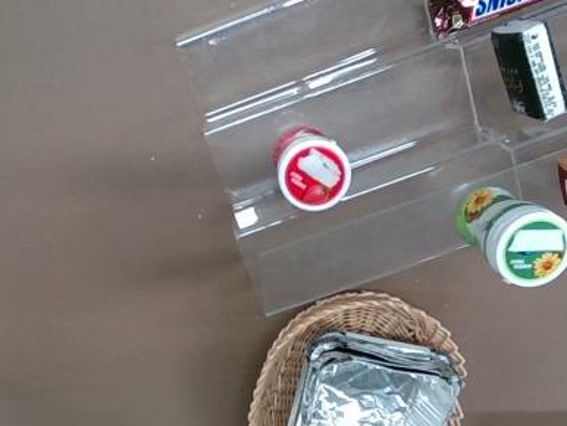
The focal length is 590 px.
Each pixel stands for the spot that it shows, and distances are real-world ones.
point column 156, row 365–point column 282, row 212 distance:
22.4 centimetres
closer: point column 156, row 365 or point column 523, row 237:
point column 523, row 237
closer to camera (point column 469, row 325 vs point column 318, row 366):
point column 318, row 366
